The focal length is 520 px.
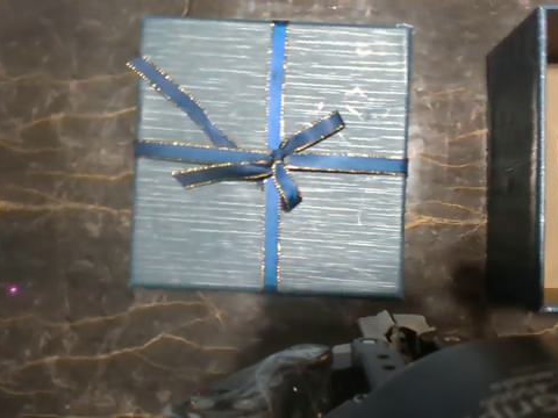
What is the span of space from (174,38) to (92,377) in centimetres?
21.6

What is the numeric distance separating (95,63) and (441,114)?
0.22 meters

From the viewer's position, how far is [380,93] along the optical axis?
32.5 centimetres

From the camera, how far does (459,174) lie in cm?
32.4

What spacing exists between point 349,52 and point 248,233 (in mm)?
129

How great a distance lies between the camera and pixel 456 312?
0.32m

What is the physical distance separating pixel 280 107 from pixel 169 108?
0.07 meters

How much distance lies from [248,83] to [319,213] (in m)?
0.09

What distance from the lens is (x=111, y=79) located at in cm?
33.2

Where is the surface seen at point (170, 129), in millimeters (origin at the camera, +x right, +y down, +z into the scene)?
(-67, -49, 330)

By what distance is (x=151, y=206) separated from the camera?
330 millimetres

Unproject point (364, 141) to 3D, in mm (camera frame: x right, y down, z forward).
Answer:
(53, -42, 325)

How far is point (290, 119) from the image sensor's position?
32.7 cm

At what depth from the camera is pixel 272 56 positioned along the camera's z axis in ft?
1.08

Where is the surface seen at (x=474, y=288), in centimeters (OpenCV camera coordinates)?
(12.2, 5.0, 32.3)

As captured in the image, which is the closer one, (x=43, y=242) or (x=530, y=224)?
(x=530, y=224)

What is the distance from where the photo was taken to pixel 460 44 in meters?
0.33

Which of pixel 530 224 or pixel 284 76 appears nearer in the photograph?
pixel 530 224

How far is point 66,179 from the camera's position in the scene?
0.33 m

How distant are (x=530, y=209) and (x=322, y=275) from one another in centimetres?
12.4
